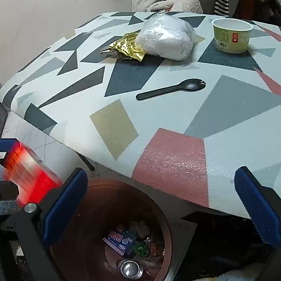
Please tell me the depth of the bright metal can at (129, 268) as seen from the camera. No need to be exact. approx. 0.38 m
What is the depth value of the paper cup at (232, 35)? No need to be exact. approx. 0.26 m
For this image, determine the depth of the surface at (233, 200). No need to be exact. approx. 0.15 m
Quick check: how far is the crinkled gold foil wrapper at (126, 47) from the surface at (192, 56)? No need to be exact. approx. 0.13 m
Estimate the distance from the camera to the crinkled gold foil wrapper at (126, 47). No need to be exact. approx. 0.32 m
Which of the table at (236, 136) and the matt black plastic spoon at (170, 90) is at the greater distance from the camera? the matt black plastic spoon
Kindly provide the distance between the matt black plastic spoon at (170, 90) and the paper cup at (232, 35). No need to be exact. approx. 0.17 m
